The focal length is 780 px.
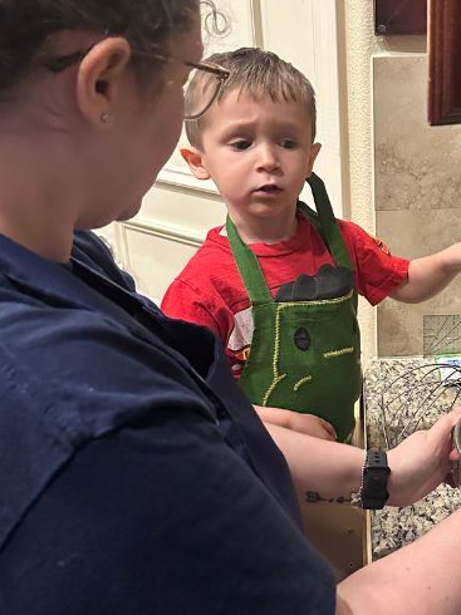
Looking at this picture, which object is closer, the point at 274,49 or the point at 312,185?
the point at 312,185

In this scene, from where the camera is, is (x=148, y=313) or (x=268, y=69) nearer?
(x=148, y=313)

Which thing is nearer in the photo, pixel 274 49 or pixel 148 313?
pixel 148 313

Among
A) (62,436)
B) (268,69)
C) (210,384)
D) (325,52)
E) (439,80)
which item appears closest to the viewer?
(62,436)

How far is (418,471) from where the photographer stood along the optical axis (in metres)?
0.80

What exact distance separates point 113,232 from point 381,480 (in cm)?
170

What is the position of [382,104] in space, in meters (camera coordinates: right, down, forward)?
(0.24, -0.31, 1.22)

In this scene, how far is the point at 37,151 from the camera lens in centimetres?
43

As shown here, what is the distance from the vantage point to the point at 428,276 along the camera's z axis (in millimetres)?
1218

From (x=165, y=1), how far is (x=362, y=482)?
1.72 ft

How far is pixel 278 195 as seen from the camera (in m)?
1.12

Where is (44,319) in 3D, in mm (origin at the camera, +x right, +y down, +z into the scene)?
(-89, 6, 385)

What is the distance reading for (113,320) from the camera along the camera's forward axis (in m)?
0.44

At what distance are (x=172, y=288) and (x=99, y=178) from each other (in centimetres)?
68

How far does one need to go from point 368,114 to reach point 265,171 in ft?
1.25

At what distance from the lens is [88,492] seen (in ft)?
1.14

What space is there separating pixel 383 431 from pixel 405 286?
0.25 meters

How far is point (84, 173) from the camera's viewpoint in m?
0.45

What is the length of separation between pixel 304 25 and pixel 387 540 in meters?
1.13

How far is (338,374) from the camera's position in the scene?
1.14 m

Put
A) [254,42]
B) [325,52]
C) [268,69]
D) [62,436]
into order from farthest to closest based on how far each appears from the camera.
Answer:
[254,42], [325,52], [268,69], [62,436]

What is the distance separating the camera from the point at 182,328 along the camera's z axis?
607mm

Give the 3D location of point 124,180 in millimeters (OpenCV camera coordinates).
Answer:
(-62, -75, 475)
